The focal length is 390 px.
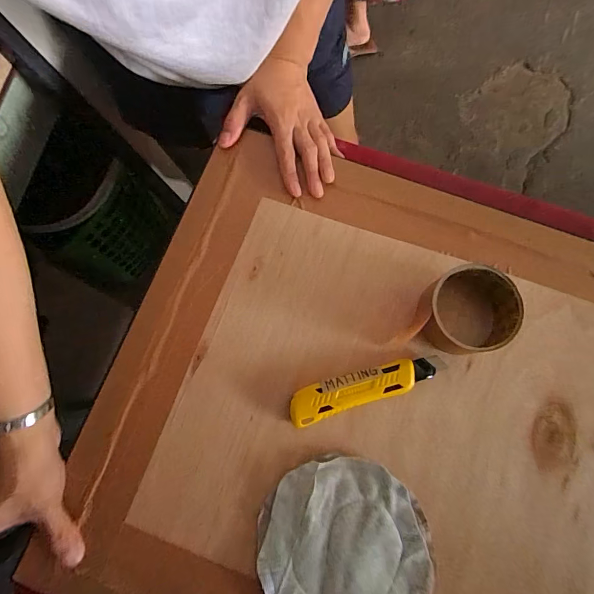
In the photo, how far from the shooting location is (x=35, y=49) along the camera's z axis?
497 millimetres

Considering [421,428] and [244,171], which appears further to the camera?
[244,171]

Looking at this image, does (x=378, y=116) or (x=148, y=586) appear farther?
(x=378, y=116)

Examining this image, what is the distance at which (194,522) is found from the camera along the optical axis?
1.216 feet

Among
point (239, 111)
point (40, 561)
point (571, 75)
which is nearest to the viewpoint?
point (40, 561)

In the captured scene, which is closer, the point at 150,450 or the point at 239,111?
the point at 150,450

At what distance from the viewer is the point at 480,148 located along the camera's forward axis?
1.298 m

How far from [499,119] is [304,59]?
1.134 meters

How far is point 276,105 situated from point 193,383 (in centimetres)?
31.5

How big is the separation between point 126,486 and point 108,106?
0.552 meters

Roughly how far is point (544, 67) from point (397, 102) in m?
0.507

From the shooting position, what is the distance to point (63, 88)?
55.5 cm

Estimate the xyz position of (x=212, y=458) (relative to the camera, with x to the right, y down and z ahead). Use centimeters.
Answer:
(-8.3, 15.8, 38.1)

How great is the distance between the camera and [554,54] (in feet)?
4.483

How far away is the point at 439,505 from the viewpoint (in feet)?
1.209

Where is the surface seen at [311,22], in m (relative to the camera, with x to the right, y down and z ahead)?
(0.016, -0.297, 0.422)

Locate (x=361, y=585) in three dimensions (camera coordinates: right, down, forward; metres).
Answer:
(0.057, 0.256, 0.346)

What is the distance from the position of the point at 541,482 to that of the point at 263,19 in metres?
0.502

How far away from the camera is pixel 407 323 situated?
407mm

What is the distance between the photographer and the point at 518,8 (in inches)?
55.91

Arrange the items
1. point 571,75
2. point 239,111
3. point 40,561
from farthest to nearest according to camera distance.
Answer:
1. point 571,75
2. point 239,111
3. point 40,561

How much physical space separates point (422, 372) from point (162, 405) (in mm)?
263

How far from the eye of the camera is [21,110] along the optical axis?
53.4cm
